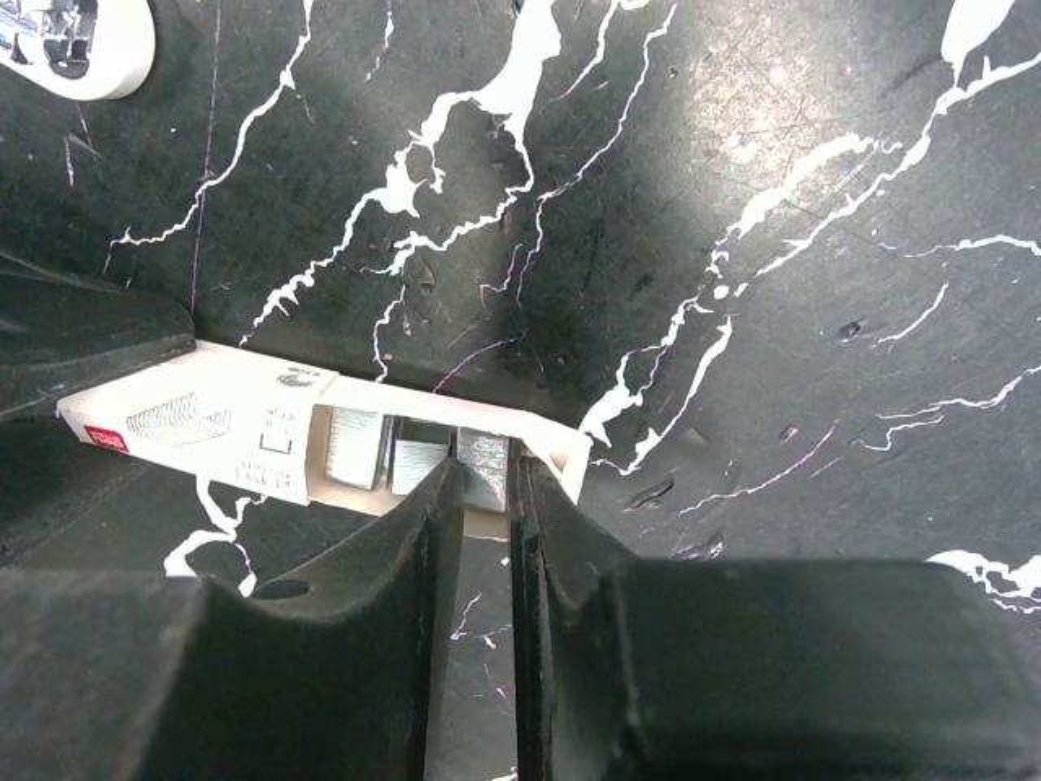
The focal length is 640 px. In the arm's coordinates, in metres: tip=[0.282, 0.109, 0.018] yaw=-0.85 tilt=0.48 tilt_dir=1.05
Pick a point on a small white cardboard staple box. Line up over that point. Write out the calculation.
Small white cardboard staple box: at (239, 418)
Going straight down, the gripper lands at: (487, 468)
Offset right in the picture ≈ -0.051 m
Offset up in the picture ≈ 0.015 m
Picture right, in the arm's axes = (cos(yaw), sin(yaw)) = (cos(-0.85), sin(-0.85)) = (0.660, -0.751)
Picture up, in the arm's axes = (-sin(yaw), cos(yaw)) = (0.751, 0.660)
Move = offset right * picture right + offset up * picture up = -0.051 * (0.660, -0.751) + 0.015 * (0.751, 0.660) = (-0.022, 0.048) m
Goal = tip + move = (0.282, 0.109) + (-0.022, 0.048) = (0.260, 0.157) m
Length of the move = sqrt((-0.022)^2 + 0.048^2) = 0.053 m
Already lined up (within 0.02 m)? 0.053 >= 0.02, so no
